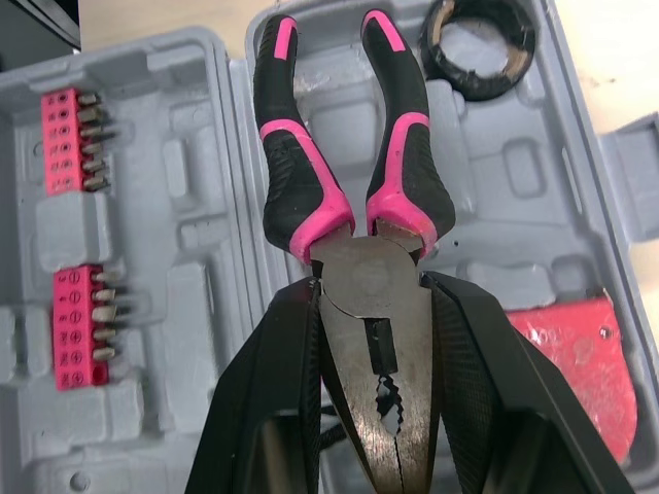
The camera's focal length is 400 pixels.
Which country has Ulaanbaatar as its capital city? Ulaanbaatar is the capital city of Mongolia.
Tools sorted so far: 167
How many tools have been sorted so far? So far, 167 tools have been sorted.
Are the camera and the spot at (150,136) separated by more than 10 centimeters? yes
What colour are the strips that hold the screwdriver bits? The strips that hold the screwdriver bits are pink.
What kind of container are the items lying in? A grey plastic tool case
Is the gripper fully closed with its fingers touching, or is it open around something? Open around something
